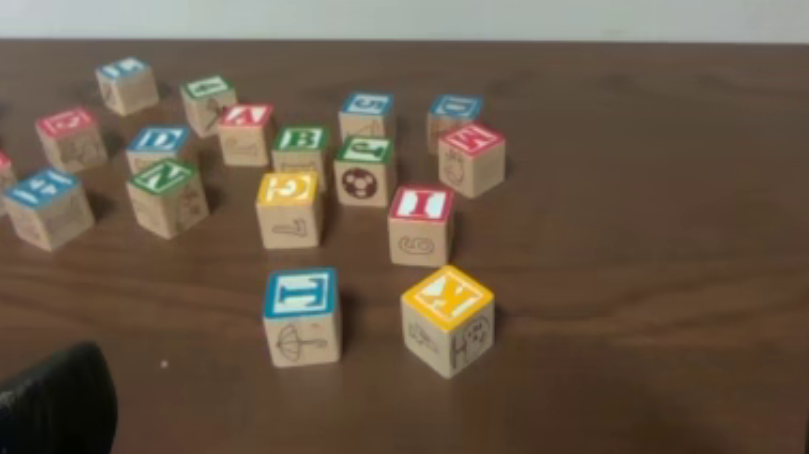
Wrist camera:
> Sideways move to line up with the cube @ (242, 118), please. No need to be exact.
Estimate: 0.14 metres to the left.
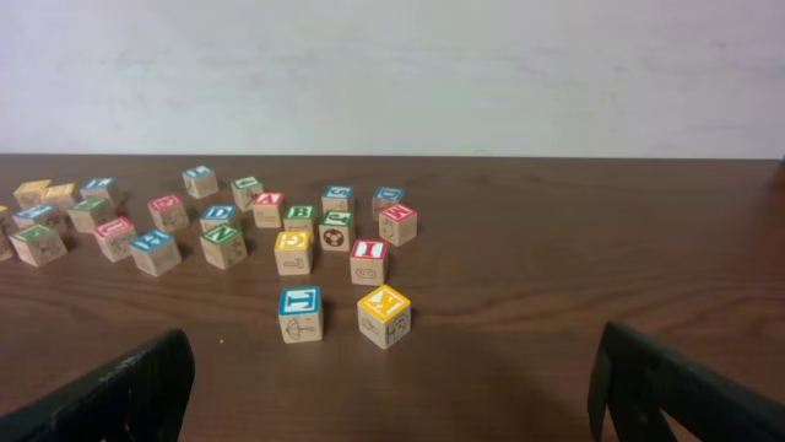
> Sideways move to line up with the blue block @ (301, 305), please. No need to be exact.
Estimate: 0.07 metres to the left.
